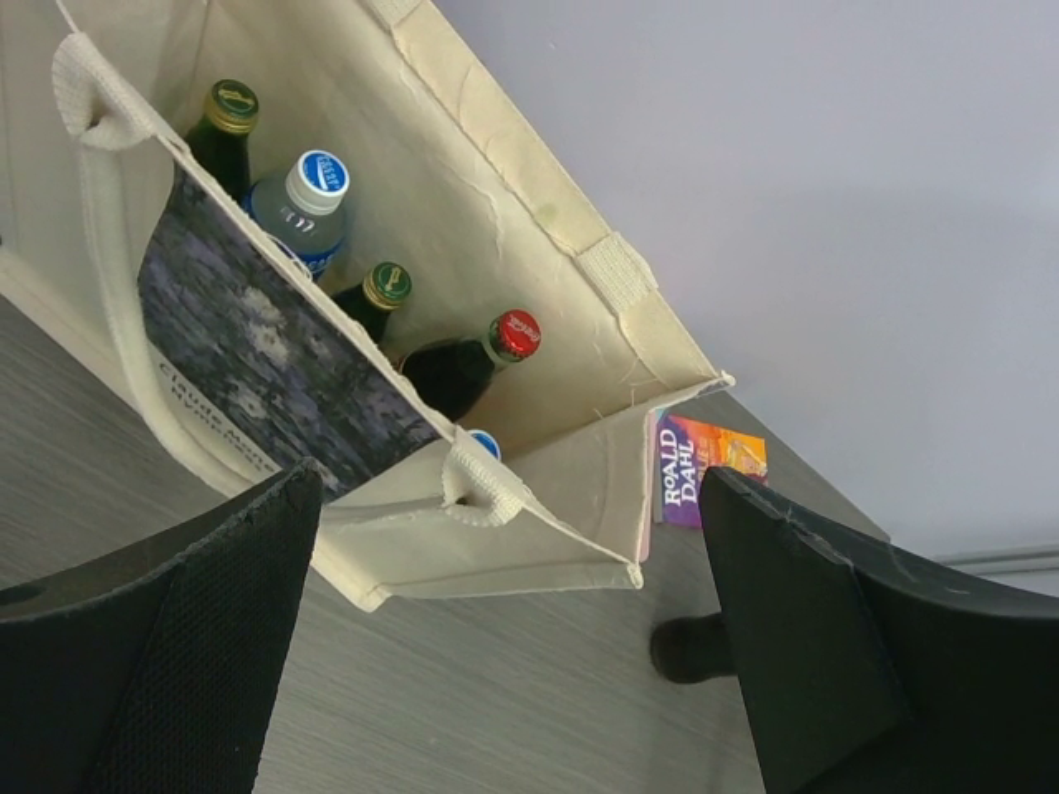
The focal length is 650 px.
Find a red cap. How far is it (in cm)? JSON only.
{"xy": [517, 326], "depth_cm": 36.1}
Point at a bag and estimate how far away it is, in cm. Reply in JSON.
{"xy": [129, 257], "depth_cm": 30.3}
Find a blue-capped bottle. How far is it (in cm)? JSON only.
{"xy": [295, 205], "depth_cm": 36.9}
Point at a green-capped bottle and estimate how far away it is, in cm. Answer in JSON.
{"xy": [215, 139], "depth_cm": 37.8}
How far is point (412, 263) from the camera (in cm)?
41.5
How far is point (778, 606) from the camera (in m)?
0.11
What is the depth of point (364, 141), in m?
0.37
